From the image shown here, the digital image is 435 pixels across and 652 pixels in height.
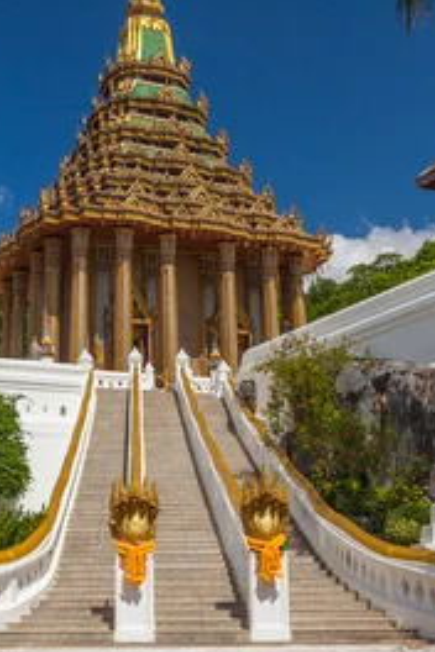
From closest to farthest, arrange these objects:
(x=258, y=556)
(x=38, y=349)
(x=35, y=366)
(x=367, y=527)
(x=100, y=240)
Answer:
1. (x=258, y=556)
2. (x=367, y=527)
3. (x=35, y=366)
4. (x=38, y=349)
5. (x=100, y=240)

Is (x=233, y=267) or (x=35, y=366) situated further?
(x=233, y=267)

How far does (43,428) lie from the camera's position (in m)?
24.9

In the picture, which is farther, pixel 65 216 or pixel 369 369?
pixel 65 216

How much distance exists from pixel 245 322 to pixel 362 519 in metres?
20.1

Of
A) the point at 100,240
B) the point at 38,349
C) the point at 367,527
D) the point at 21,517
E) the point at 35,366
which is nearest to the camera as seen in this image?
the point at 367,527

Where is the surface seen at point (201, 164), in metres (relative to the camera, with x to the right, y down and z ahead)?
(-0.67, -6.65, 39.11)

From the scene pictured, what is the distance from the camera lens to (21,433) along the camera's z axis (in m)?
23.7

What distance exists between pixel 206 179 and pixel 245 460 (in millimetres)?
19117

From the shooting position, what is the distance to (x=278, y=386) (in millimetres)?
22457

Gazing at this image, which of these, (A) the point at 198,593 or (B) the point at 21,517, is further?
(B) the point at 21,517

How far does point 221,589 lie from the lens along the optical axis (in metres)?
14.8

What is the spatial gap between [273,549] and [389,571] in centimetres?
186

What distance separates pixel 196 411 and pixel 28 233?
1425cm

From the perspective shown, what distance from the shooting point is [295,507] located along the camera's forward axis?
17.9 metres

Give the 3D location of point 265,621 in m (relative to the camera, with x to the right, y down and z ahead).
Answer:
(0.63, 3.89, 12.59)

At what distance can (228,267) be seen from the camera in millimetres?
36419

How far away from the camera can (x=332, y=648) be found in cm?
1200

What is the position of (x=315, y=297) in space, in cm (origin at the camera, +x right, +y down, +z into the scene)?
(527, -154, 5198)

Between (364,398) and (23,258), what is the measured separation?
21.1 meters

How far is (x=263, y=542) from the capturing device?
1283 cm

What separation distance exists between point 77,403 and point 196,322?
1218 cm

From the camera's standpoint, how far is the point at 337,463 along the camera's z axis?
20.0m
